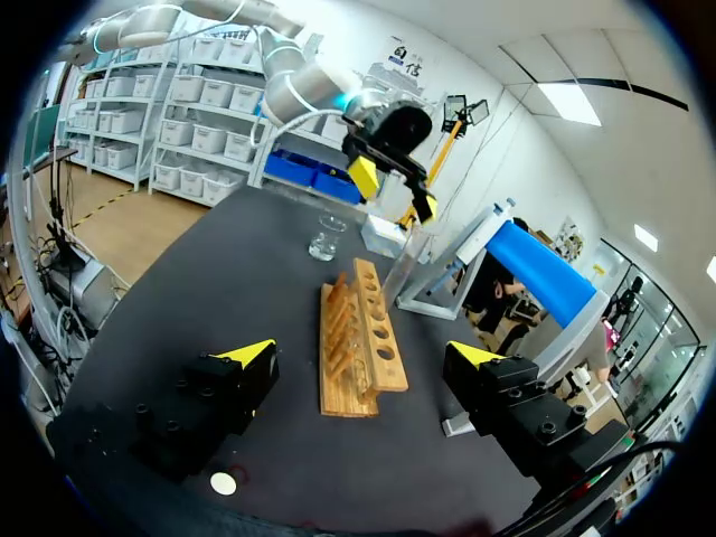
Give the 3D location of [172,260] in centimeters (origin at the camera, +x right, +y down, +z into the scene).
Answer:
(-32.1, -0.3, 30.4)

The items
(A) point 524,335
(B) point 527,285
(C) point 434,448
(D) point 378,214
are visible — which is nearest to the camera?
(C) point 434,448

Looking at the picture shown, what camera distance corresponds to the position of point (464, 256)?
379mm

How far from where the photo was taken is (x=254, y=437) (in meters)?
0.17

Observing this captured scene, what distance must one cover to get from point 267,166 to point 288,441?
1903 mm

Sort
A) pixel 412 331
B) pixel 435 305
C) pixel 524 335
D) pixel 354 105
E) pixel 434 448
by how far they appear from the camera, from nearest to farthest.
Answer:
pixel 434 448 < pixel 354 105 < pixel 412 331 < pixel 435 305 < pixel 524 335

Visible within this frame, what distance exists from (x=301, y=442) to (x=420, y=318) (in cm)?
36.1

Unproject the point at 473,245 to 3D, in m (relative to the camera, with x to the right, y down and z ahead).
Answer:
(0.189, -0.027, 0.372)

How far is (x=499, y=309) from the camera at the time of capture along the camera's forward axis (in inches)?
71.72

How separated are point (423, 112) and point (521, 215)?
11.327 feet

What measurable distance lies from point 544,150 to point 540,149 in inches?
3.25

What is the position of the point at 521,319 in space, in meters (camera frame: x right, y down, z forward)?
(2.418, 0.879, 2.929)

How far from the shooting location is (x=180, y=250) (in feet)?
1.09

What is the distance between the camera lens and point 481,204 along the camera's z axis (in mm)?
2689

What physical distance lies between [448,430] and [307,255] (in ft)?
1.42

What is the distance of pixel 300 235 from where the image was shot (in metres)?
0.58

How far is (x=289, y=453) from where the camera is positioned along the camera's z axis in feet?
0.56

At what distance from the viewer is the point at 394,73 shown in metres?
1.83

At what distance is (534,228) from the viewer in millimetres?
2987

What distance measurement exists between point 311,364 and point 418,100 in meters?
1.99

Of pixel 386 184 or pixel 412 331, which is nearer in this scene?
pixel 412 331

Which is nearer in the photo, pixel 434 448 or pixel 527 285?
pixel 434 448

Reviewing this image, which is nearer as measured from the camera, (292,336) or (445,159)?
(292,336)
